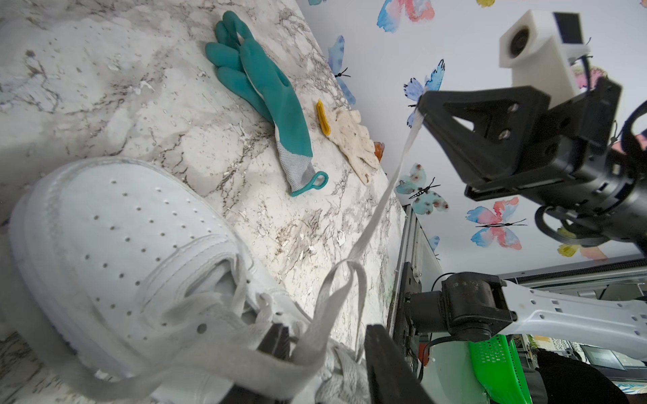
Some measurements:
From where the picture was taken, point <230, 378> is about 6.8 cm away.
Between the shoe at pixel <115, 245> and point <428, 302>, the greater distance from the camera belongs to point <428, 302>.
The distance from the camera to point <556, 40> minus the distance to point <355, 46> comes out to -36.5 cm.
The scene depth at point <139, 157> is 16.6 cm.
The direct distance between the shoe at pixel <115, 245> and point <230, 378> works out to 7.9 cm.
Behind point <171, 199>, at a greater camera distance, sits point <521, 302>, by 19.8 cm.
